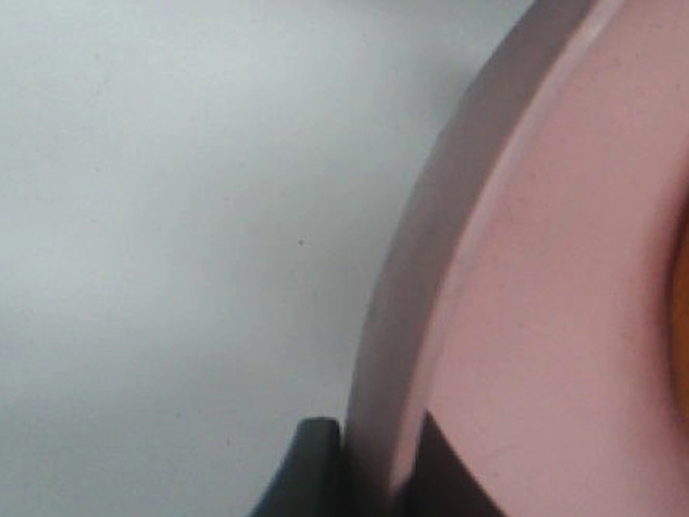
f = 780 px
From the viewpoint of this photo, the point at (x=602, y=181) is 0.127 m away.
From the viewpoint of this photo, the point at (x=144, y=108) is 0.205 m away.
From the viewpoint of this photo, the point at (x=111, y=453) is 0.226 m away.
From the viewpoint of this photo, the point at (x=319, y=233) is 0.245 m away.
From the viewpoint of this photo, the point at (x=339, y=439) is 0.106 m away.
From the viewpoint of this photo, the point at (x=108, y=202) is 0.207 m away.
